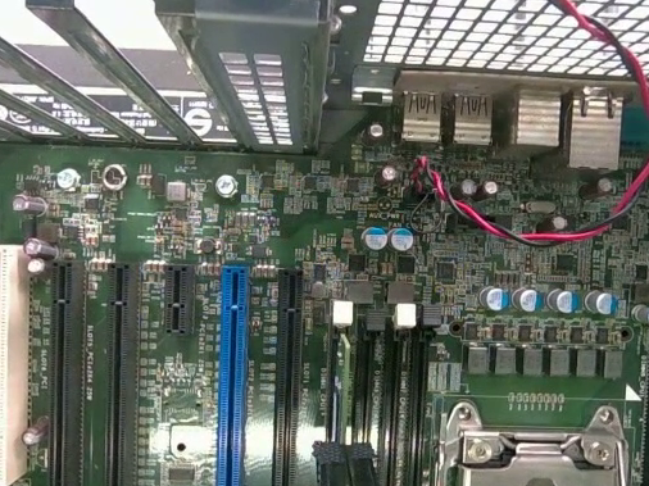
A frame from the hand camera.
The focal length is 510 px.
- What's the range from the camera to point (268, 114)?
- Estimated at 14.1 cm.
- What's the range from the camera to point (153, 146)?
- Estimated at 18.7 cm.
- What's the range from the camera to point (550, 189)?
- Estimated at 19.5 cm.
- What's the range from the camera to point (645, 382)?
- Estimated at 19.4 cm.
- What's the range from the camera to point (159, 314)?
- Estimated at 18.9 cm.
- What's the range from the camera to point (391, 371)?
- Estimated at 18.9 cm.
